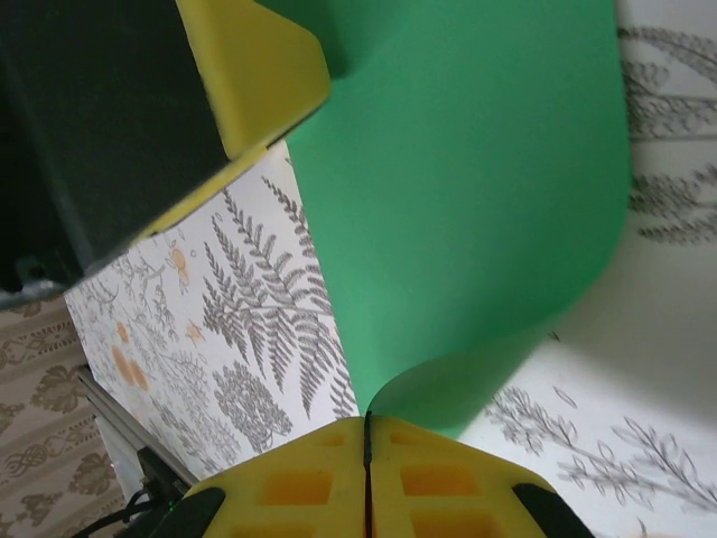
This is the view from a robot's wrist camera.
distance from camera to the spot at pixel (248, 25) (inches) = 3.5
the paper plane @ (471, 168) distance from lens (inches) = 3.9
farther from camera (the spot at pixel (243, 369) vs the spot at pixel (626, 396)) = spot at pixel (243, 369)
